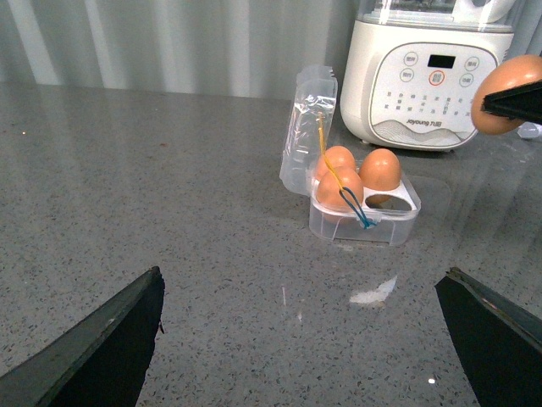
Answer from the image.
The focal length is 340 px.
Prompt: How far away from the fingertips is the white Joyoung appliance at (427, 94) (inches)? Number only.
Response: 16.5

